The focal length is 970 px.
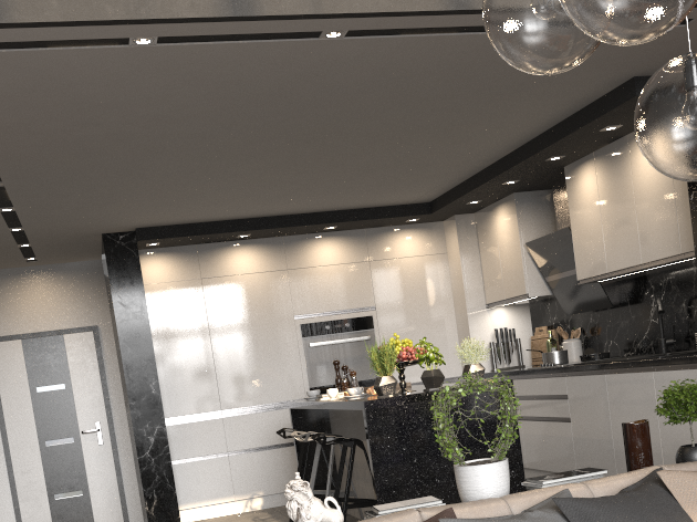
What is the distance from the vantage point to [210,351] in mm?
8259

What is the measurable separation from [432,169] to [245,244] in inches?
82.6

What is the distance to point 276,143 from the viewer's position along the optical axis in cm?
570

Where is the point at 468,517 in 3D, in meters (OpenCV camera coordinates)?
(0.41, 0.88, 3.24)

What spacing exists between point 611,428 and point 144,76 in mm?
3719

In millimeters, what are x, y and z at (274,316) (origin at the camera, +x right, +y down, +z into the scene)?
(-633, 482, 8432)

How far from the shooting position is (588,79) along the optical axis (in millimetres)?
5210

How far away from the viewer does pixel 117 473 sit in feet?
29.3

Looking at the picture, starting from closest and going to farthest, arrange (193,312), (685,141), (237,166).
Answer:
(685,141) < (237,166) < (193,312)

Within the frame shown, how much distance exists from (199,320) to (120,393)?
54.6 inches

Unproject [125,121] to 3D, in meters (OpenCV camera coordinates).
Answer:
(-1.06, -0.64, 4.88)

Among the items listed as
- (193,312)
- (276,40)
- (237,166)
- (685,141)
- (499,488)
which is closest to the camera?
(685,141)

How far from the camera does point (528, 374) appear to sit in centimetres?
742

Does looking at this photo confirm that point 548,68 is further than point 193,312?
No

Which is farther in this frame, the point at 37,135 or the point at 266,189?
the point at 266,189

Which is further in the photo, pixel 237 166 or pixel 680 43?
pixel 237 166

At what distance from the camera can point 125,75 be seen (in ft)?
13.9

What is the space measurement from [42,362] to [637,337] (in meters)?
5.26

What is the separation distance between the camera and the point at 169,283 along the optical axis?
8.26 m

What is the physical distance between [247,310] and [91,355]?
66.8 inches

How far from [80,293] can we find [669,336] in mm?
5307

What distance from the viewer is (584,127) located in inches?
231

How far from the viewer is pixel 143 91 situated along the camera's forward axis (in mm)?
4470
